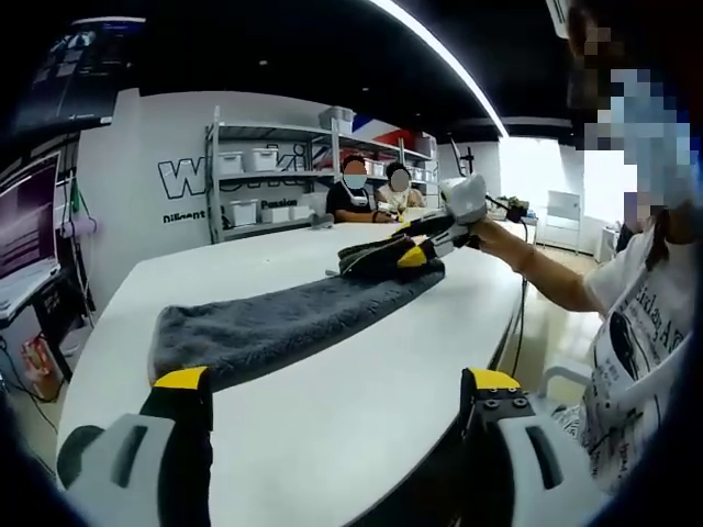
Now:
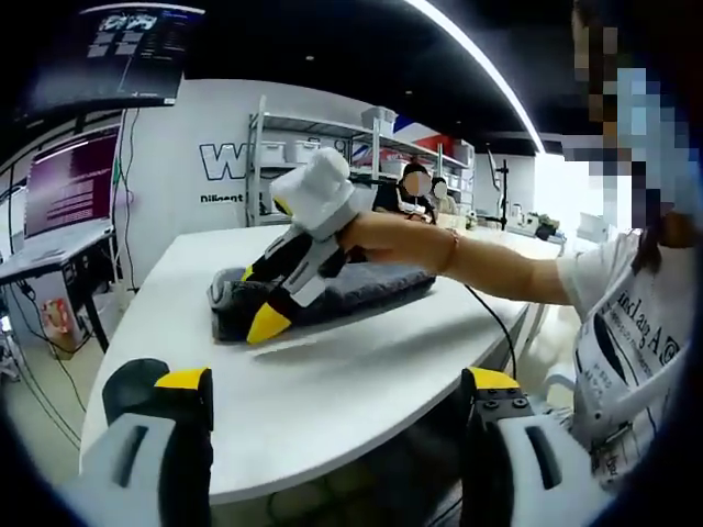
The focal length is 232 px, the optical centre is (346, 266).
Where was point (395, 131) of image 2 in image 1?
[355, 129]
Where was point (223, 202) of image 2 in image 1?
[186, 220]
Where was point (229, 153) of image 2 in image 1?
[187, 168]
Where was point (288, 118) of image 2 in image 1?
[244, 126]
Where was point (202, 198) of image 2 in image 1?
[165, 218]
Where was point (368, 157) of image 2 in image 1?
[328, 159]
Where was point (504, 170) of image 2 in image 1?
[469, 157]
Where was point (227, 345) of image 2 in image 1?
hidden
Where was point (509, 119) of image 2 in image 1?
[470, 107]
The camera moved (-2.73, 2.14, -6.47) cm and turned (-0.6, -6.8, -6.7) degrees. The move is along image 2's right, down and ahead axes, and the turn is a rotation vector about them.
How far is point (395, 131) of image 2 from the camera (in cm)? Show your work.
Match in image 1: (355, 129)
Lens distortion: too large to triangulate
Depth by eye ≈ 353.1 cm
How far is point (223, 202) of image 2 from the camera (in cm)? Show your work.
Match in image 1: (186, 220)
Lens distortion: too large to triangulate
Depth by eye ≈ 240.2 cm
